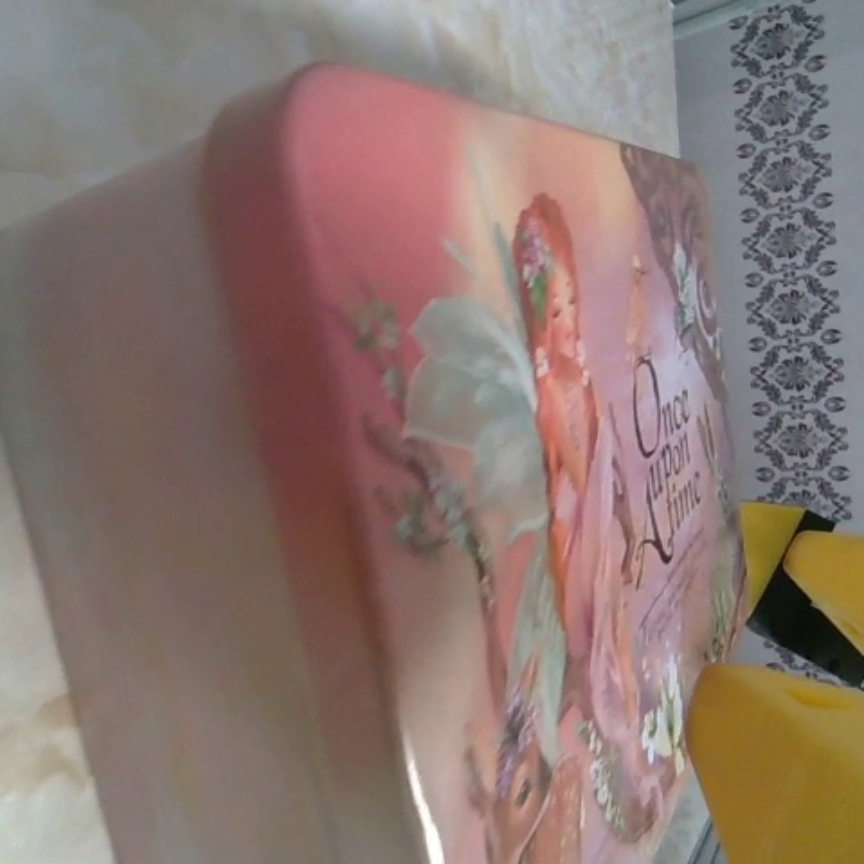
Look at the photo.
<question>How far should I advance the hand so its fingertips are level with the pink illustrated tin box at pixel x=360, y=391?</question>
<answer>It's 0.5 in.</answer>
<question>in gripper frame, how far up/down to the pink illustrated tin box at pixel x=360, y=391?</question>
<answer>Move the gripper 1.5 in up.</answer>
